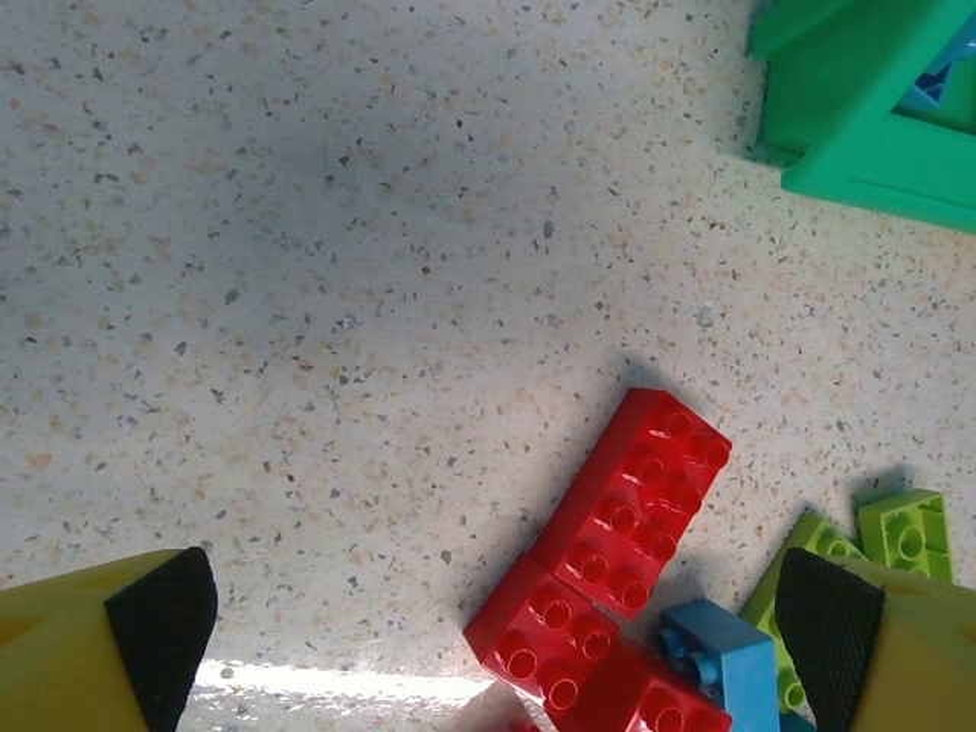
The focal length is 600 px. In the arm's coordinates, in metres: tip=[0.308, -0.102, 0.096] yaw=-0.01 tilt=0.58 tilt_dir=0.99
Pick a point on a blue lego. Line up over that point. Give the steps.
Blue lego: at (726, 656)
Spot straight below the gripper: (401, 484)
Error right in the image ≈ 0.090 m
Error up in the image ≈ -0.050 m
Image right, in the arm's axes = (cos(yaw), sin(yaw)) = (cos(-0.01), sin(-0.01)) = (1.000, -0.010)
Image up, in the arm's axes = (-sin(yaw), cos(yaw)) = (0.010, 1.000)
Move = error right * image right + error up * image up = 0.090 * (1.000, -0.010) + (-0.050) * (0.010, 1.000) = (0.089, -0.051) m
New position = tip + move = (0.308, -0.102) + (0.089, -0.051) = (0.397, -0.153) m
Length of the move = sqrt(0.089^2 + (-0.051)^2) = 0.103 m
Lined up to begin with (within 0.02 m)? 0.103 >= 0.02, so no
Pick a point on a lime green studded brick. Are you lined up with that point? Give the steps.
Lime green studded brick: at (903, 526)
Spot straight below the gripper: (401, 484)
Error right in the image ≈ 0.185 m
Error up in the image ≈ -0.026 m
Image right, in the arm's axes = (cos(yaw), sin(yaw)) = (cos(-0.01), sin(-0.01)) = (1.000, -0.010)
Image up, in the arm's axes = (-sin(yaw), cos(yaw)) = (0.010, 1.000)
Move = error right * image right + error up * image up = 0.185 * (1.000, -0.010) + (-0.026) * (0.010, 1.000) = (0.185, -0.028) m
New position = tip + move = (0.308, -0.102) + (0.185, -0.028) = (0.493, -0.130) m
Length of the move = sqrt(0.185^2 + (-0.028)^2) = 0.187 m
Lined up (within 0.02 m)? 0.187 >= 0.02, so no
